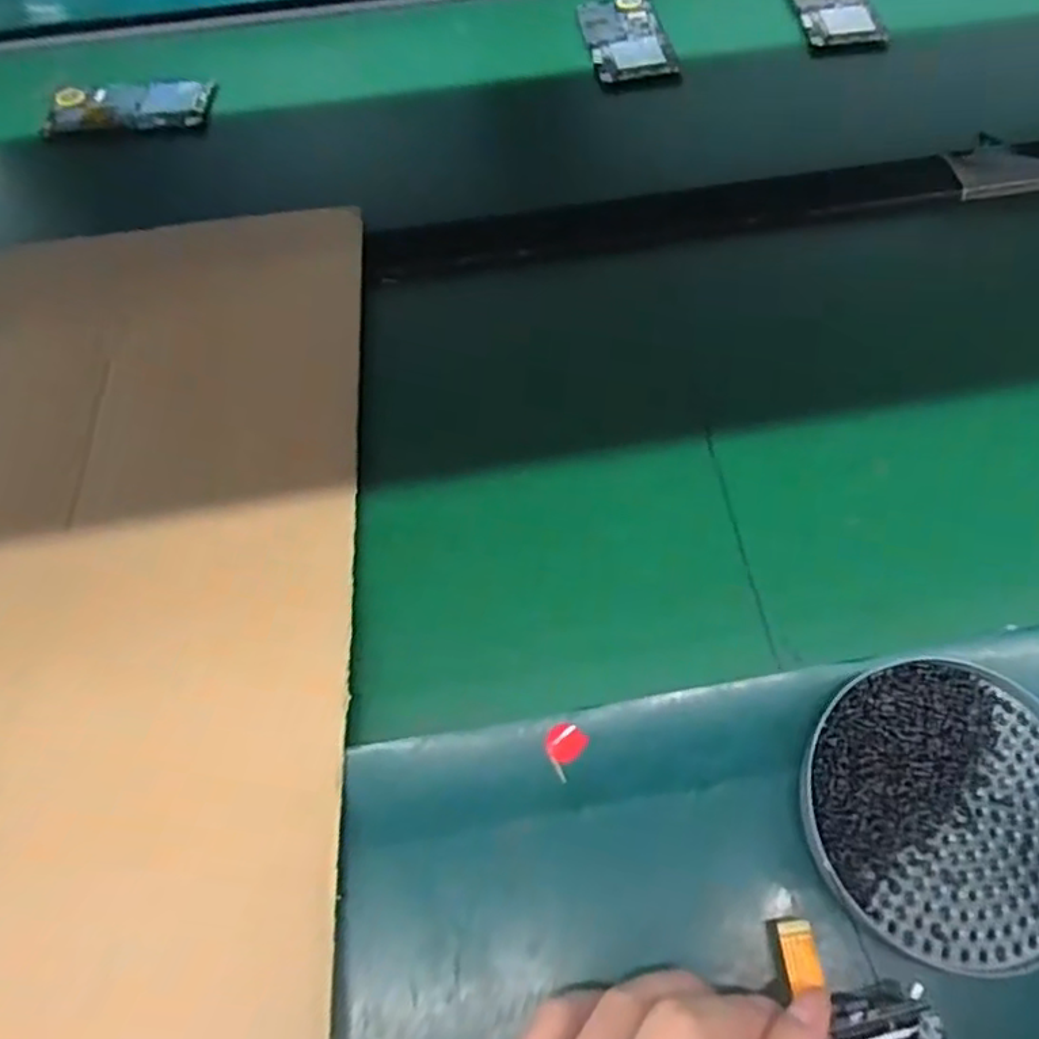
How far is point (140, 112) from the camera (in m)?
0.59
